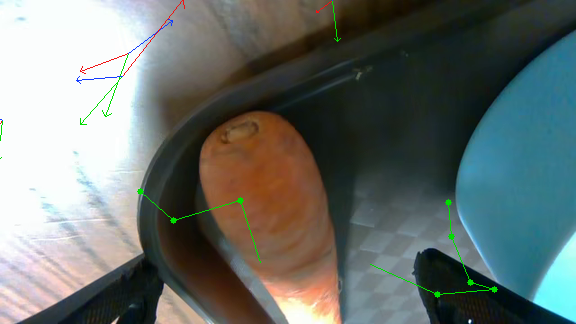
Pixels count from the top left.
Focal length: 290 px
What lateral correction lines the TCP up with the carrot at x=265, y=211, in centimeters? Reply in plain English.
The side offset from the fingertips to the carrot at x=265, y=211 works out to 0.5 cm left.
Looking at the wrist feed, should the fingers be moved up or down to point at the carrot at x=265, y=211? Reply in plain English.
Judging by the wrist camera, the tool tip reaches alignment with the carrot at x=265, y=211 by moving up.
